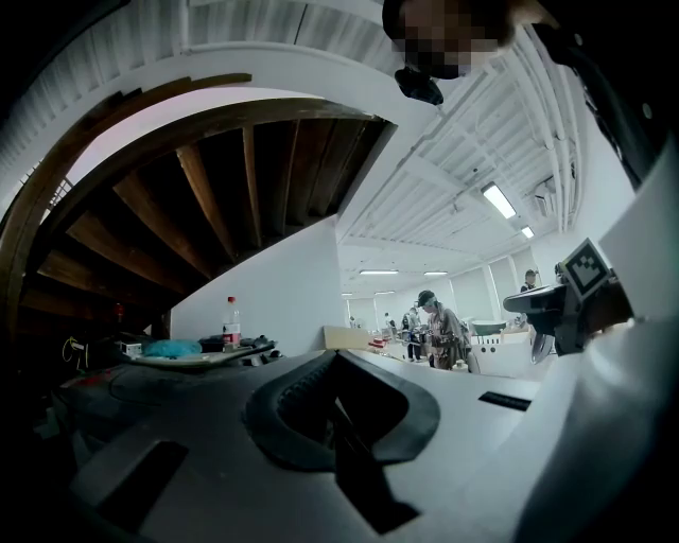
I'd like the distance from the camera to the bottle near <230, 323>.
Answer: 0.510 m
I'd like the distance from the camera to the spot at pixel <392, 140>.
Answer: 0.940 m
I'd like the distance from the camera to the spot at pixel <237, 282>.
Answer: 1.363 m
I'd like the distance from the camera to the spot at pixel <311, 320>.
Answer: 1.568 m
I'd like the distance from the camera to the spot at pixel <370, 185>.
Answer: 1.382 m
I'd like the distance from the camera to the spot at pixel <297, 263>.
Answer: 1.658 m
